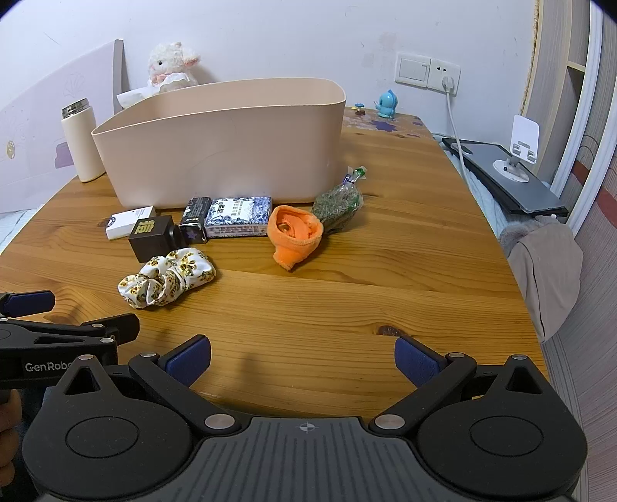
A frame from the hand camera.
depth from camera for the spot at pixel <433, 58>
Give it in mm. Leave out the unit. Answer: 531
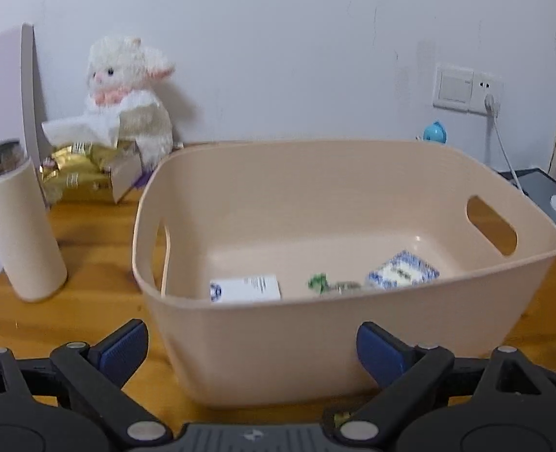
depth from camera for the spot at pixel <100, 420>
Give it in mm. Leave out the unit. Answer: 60
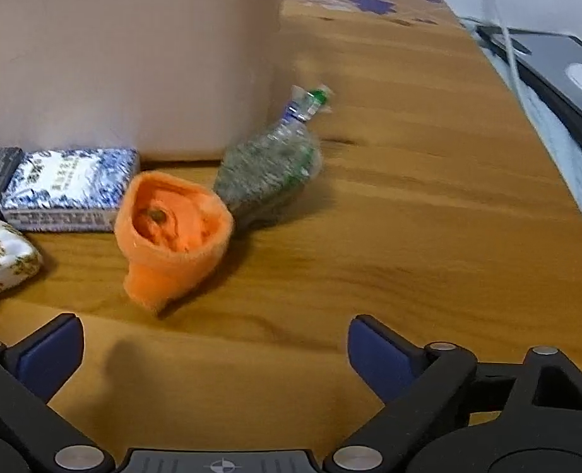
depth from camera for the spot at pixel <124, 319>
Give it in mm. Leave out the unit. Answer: 184
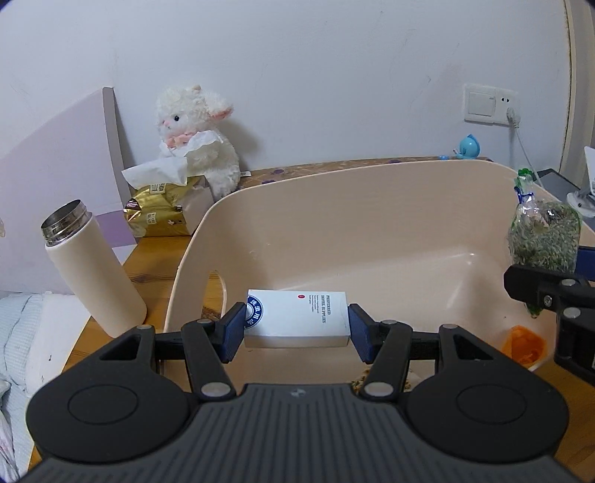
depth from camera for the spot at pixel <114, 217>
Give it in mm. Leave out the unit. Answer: 552
